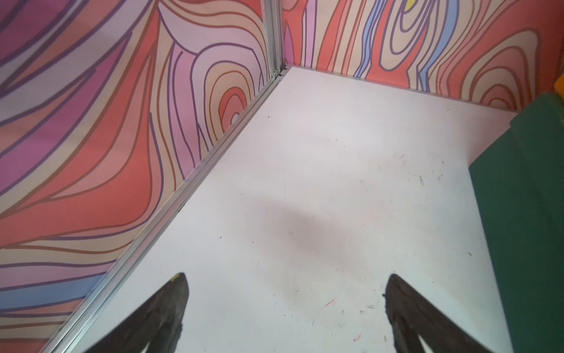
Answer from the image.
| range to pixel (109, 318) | 219 mm |
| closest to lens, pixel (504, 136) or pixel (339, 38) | pixel (504, 136) |
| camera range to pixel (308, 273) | 233 mm |
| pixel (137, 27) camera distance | 231 mm |
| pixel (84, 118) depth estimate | 214 mm |
